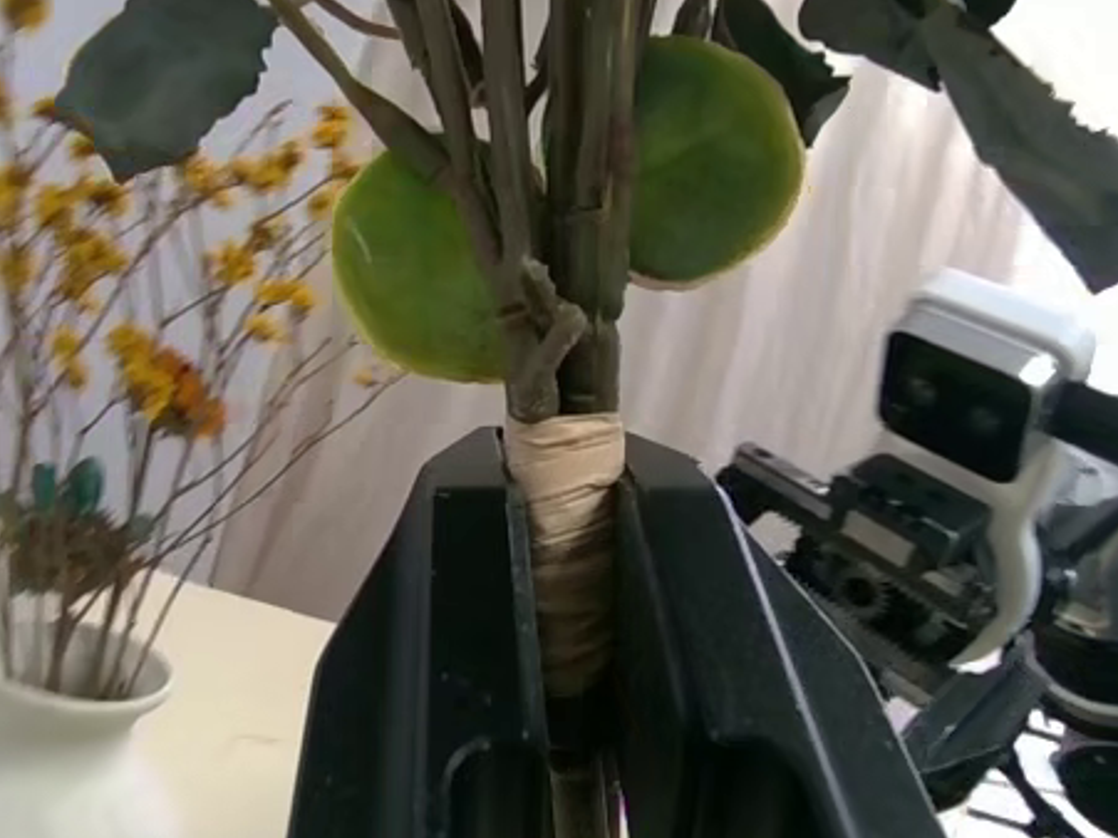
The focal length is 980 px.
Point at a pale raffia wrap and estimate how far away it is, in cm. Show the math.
Pixel: (563, 459)
Opposite edges: (565, 417), (565, 695)
Span in the image = 695 − 417 = 278 px
True span ≈ 2.3 cm
Depth = focal length × true span ÷ span in the image = 980 × 2.3 ÷ 278 = 8.1 cm
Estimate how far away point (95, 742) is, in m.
0.236
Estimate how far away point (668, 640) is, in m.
0.066
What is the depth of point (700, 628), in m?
0.066
